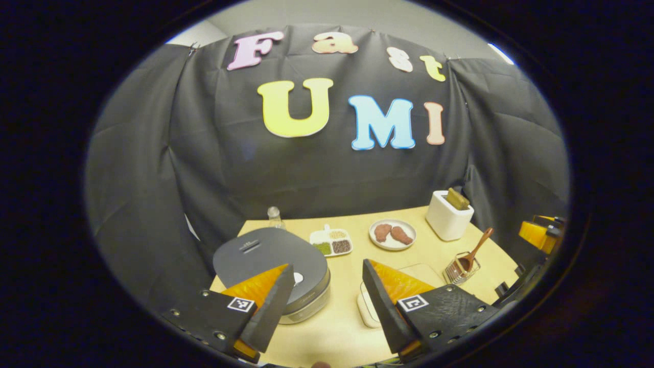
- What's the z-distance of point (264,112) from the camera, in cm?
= 65.6
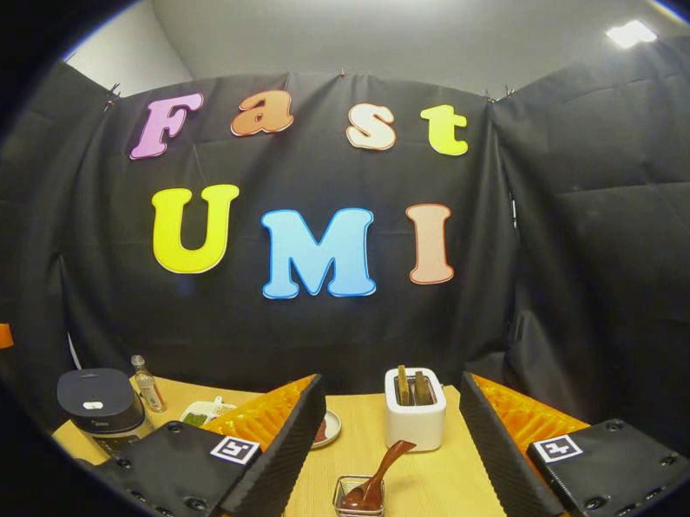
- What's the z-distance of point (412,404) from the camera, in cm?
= 46.2
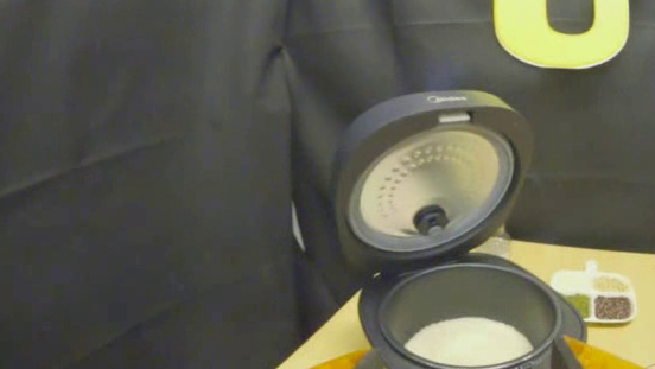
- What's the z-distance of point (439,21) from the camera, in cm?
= 80.7
